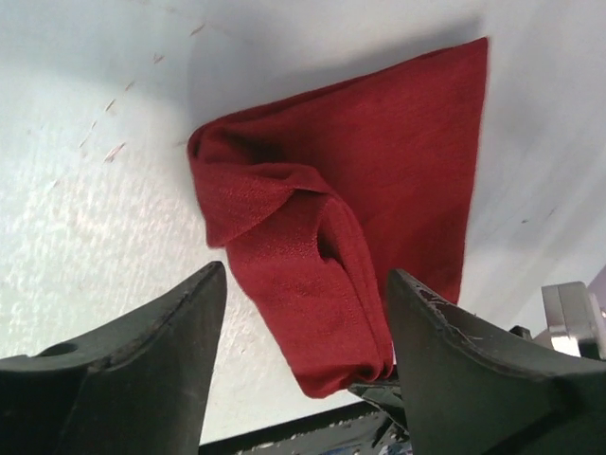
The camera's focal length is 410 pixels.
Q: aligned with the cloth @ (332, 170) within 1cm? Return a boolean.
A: False
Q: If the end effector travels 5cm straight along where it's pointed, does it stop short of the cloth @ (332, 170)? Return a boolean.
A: True
